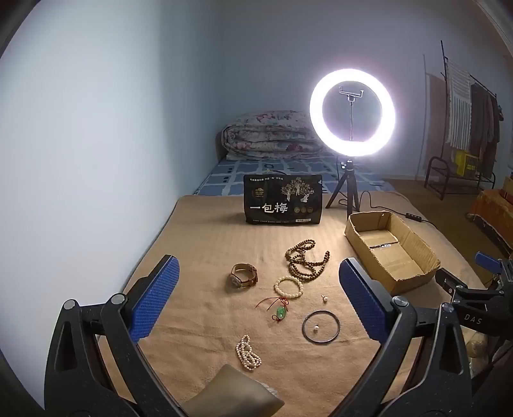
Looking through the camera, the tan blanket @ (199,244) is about 52.2 centimetres away.
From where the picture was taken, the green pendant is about 33.3 centimetres away.
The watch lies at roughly 41.8 centimetres from the camera.
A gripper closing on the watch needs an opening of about 5.9 centimetres.
